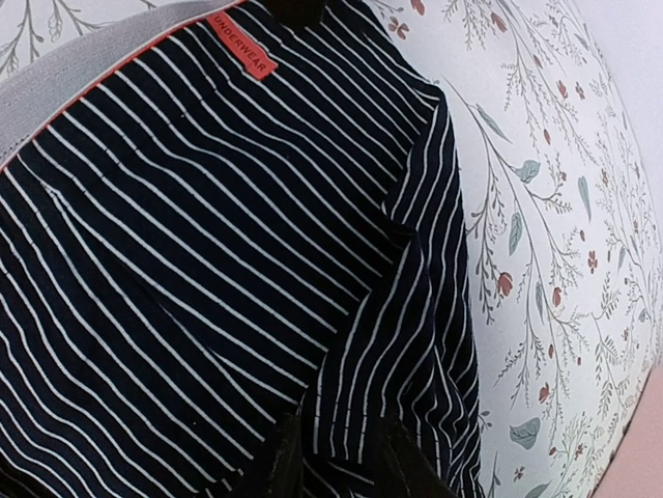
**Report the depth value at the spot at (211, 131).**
9.6 centimeters

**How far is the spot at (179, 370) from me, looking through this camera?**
8.5 centimeters

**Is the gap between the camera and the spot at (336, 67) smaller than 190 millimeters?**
Yes

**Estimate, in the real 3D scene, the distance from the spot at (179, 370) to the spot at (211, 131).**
6.8 centimeters

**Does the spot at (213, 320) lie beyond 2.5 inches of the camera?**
Yes

